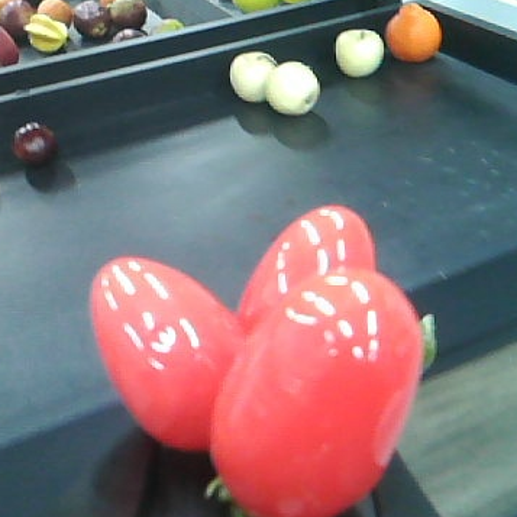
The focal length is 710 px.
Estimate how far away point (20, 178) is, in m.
1.05
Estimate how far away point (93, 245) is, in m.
0.88
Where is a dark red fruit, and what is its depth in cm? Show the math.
Pixel: (35, 139)
Edges: (35, 122), (35, 164)
Apparent span = 164 − 122 = 42 px
Real span ≈ 6.3 cm
Depth = focal length × real span ÷ apparent span = 710 × 6.3 ÷ 42 = 106.5 cm
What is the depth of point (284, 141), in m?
1.07
